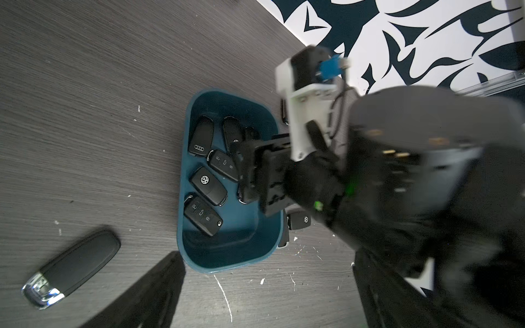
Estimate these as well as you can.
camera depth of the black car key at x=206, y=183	29.5 cm.
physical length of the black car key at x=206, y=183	6.6 cm.
